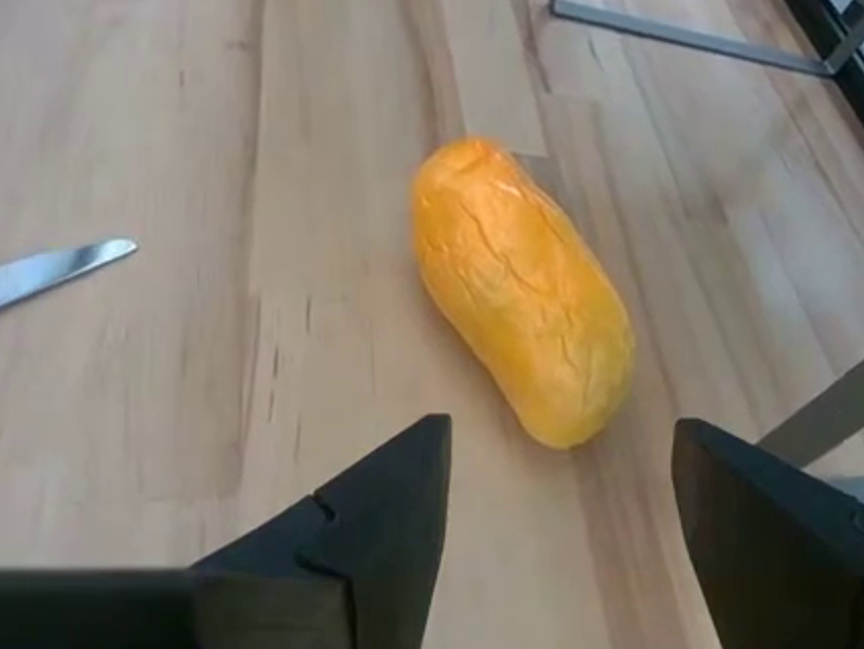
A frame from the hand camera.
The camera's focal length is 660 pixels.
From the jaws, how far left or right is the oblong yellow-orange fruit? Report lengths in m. left 0.010
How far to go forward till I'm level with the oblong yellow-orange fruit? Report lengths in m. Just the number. 0.112
